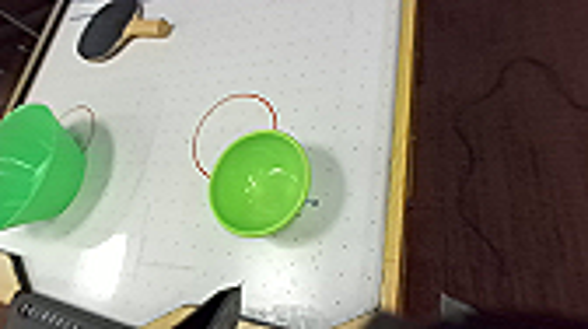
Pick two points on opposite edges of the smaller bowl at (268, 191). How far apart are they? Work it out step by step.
Actual size ~ 9.7 cm
Opposite edges: (227, 150), (291, 214)
Apparent size = sqrt((291 - 227)**2 + (214 - 150)**2) = 91 px
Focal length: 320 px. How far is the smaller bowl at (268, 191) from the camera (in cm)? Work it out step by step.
Distance = focal length * actual size / apparent size = 320 * 9.7 / 91 = 34.1 cm
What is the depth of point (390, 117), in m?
0.338
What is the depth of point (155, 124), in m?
0.478
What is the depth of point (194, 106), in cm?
46.1
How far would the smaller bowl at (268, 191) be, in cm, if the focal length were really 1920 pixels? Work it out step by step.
Distance = focal length * actual size / apparent size = 1920 * 9.7 / 91 = 204.7 cm
